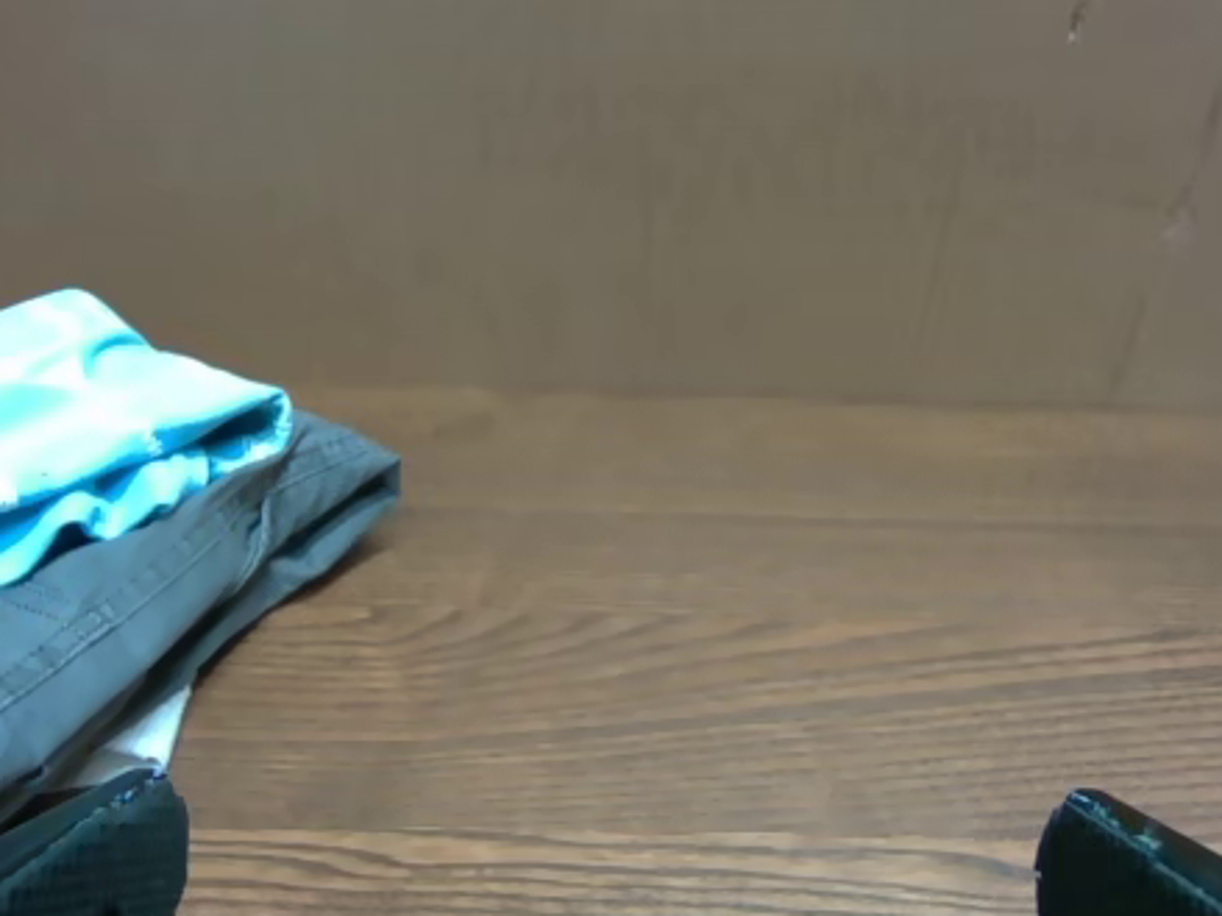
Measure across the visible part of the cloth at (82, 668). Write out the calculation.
Real size ≈ 5.5 cm
Endpoints: (33, 576), (112, 723)
Size in the image = √((112 − 33)² + (723 − 576)²) = 167 px
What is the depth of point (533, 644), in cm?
38.3
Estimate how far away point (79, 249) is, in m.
0.560
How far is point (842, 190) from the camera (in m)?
0.546
